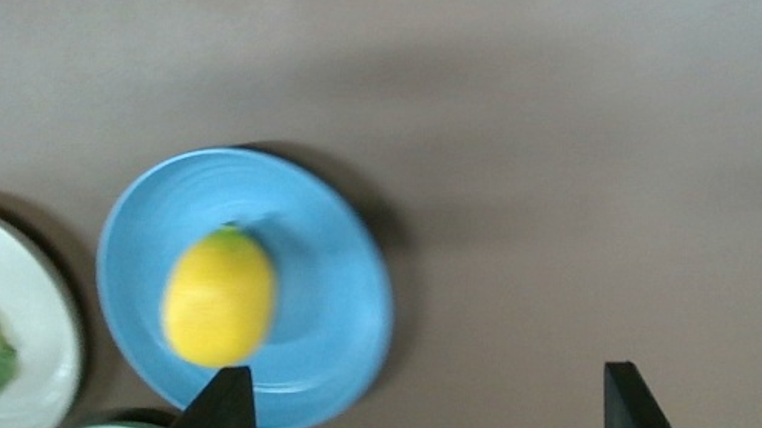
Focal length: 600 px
which way to nudge the arm for the lemon located at (217, 296), left or right
1. right
2. left
2

Figure out the distance from the fingertips to the blue plate located at (330, 299).
1. 148 millimetres
2. 248 millimetres
2

In the direction the gripper is pointing, how far off is the lemon located at (217, 296)?
1. 328 millimetres
2. 177 millimetres
2

